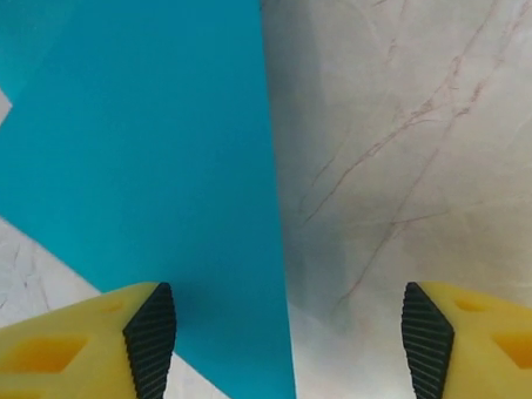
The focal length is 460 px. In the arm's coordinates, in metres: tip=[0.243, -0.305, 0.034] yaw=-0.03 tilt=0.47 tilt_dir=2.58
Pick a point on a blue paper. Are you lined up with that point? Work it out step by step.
Blue paper: pixel (129, 160)
Going straight down, the gripper lands at: (317, 264)
Gap right in the picture ~ -0.054 m
Gap up in the picture ~ 0.020 m
Picture right, in the arm's axes = (cos(yaw), sin(yaw)) = (cos(-0.03), sin(-0.03)) = (1.000, -0.030)
Picture up, in the arm's axes = (-sin(yaw), cos(yaw)) = (0.030, 1.000)
Move = gap right * picture right + gap up * picture up = -0.054 * (1.000, -0.030) + 0.020 * (0.030, 1.000) = (-0.053, 0.022) m
New position = tip + move = (0.243, -0.305) + (-0.053, 0.022) = (0.190, -0.283) m
Length of the move = sqrt((-0.053)**2 + 0.022**2) = 0.057 m
Lined up (within 0.02 m)? 0.057 >= 0.02, so no
